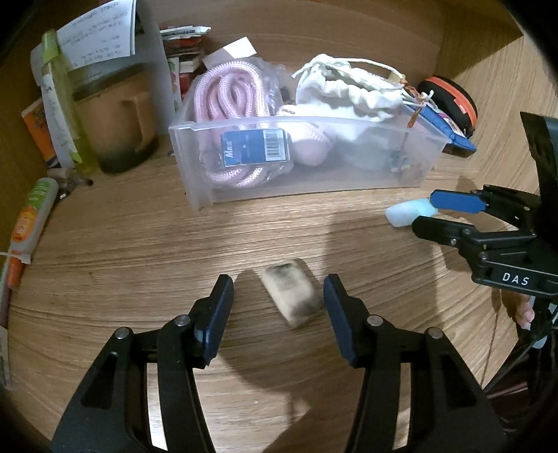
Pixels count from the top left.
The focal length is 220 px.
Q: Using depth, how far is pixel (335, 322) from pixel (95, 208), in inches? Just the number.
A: 9.4
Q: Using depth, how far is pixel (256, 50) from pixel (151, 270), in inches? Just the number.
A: 14.3
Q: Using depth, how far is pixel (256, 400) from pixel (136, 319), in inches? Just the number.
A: 3.6
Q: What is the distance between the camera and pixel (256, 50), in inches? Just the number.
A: 10.7
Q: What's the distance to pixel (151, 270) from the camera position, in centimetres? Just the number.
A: 13.2
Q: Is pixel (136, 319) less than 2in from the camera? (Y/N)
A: N.
